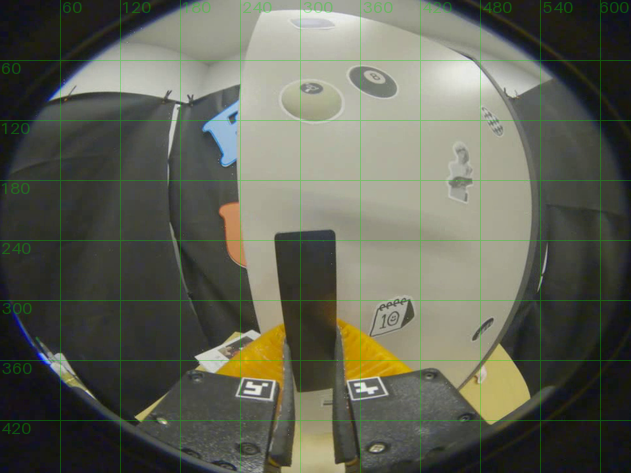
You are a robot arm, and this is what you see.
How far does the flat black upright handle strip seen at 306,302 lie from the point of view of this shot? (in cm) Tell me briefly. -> About 11.3 centimetres.
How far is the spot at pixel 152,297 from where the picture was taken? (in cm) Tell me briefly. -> Roughly 69.9 centimetres from the viewpoint.
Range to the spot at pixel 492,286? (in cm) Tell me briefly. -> It's about 19.8 centimetres away.
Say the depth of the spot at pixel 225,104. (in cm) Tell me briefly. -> Approximately 82.7 centimetres.
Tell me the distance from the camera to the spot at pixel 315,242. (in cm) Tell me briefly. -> Maybe 11.4 centimetres.
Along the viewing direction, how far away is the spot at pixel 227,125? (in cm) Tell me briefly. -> The spot at pixel 227,125 sits about 83.1 centimetres away.
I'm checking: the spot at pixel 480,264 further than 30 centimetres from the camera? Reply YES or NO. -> NO
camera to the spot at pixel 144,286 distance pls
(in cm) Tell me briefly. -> Estimated at 67.8 centimetres.
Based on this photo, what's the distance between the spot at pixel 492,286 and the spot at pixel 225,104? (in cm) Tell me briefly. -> Approximately 125.7 centimetres.
